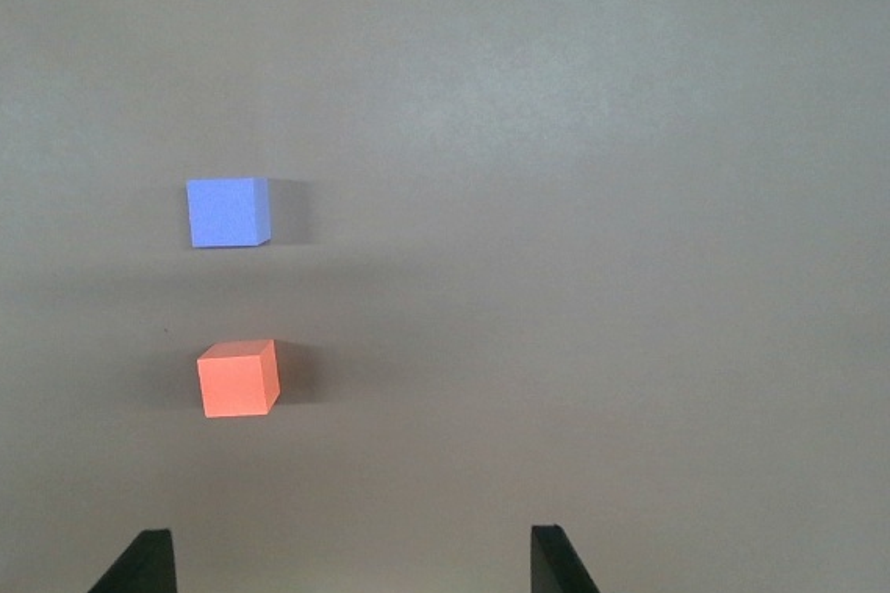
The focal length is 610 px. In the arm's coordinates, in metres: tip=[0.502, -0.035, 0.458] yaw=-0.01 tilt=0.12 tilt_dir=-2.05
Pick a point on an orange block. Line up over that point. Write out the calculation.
Orange block: pixel (238, 373)
Spot straight below the gripper: (402, 274)
Gap right in the image ≈ -0.156 m
Gap up in the image ≈ -0.085 m
Image right, in the arm's axes = (cos(yaw), sin(yaw)) = (cos(-0.01), sin(-0.01)) = (1.000, -0.010)
Image up, in the arm's axes = (-sin(yaw), cos(yaw)) = (0.010, 1.000)
Move = gap right × image right + gap up × image up = -0.156 × (1.000, -0.010) + (-0.085) × (0.010, 1.000) = (-0.157, -0.083) m
Target = tip + move = (0.502, -0.035) + (-0.157, -0.083) = (0.345, -0.118) m
Length of the move = √((-0.157)² + (-0.083)²) = 0.178 m
Lined up before the move (within 0.02 m)? 0.178 ≥ 0.02, so no
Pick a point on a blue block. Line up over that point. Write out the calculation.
Blue block: pixel (227, 208)
Spot straight below the gripper: (402, 274)
Gap right in the image ≈ -0.154 m
Gap up in the image ≈ 0.070 m
Image right, in the arm's axes = (cos(yaw), sin(yaw)) = (cos(-0.01), sin(-0.01)) = (1.000, -0.010)
Image up, in the arm's axes = (-sin(yaw), cos(yaw)) = (0.010, 1.000)
Move = gap right × image right + gap up × image up = -0.154 × (1.000, -0.010) + 0.070 × (0.010, 1.000) = (-0.153, 0.072) m
Target = tip + move = (0.502, -0.035) + (-0.153, 0.072) = (0.349, 0.037) m
Length of the move = √((-0.153)² + 0.072²) = 0.169 m
Lined up before the move (within 0.02 m)? 0.169 ≥ 0.02, so no
